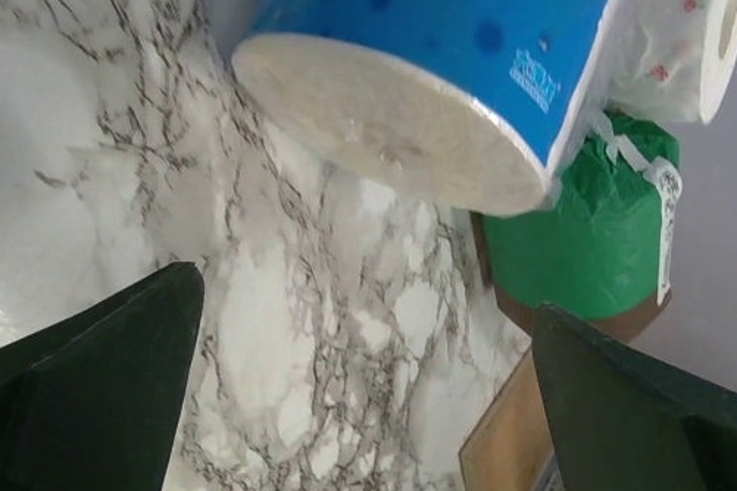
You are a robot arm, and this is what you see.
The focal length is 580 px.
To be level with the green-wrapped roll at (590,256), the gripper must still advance 11.3 centimeters.
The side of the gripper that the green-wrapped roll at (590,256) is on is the right.
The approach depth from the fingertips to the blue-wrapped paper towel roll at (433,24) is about 5.6 centimeters.
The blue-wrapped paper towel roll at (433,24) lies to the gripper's right.
